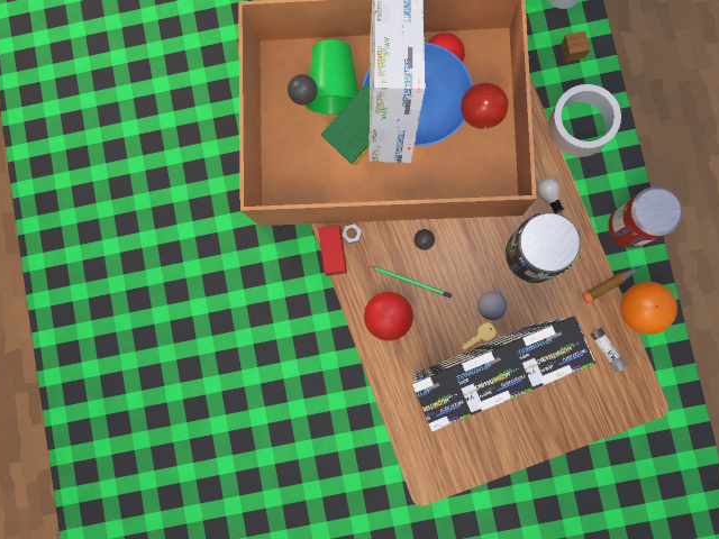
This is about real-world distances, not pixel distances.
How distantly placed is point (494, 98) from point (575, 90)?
0.161m

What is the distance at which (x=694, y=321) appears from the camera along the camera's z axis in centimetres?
173.4

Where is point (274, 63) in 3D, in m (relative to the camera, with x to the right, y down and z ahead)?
(-0.133, -0.323, 1.105)

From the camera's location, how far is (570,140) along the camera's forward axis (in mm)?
1011

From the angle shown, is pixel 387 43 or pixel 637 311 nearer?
pixel 387 43

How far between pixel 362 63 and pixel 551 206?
1.197 ft

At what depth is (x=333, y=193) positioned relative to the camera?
107.5 cm

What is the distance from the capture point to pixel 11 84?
1.138 metres

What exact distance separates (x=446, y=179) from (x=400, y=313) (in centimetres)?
22.7

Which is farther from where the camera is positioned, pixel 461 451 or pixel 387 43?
pixel 461 451

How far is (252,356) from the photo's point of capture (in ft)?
3.477

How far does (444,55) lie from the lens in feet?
3.353

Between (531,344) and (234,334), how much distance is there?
48.9 cm

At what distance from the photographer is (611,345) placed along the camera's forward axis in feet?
3.299

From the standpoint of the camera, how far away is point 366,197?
1070 millimetres

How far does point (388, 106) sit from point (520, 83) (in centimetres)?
27.7

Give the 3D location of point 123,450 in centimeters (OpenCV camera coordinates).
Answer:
(-35.3, 27.1, 105.9)

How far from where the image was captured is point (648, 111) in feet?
5.909

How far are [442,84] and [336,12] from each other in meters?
0.186

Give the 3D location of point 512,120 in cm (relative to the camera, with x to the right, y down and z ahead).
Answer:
(23.4, -22.7, 106.6)
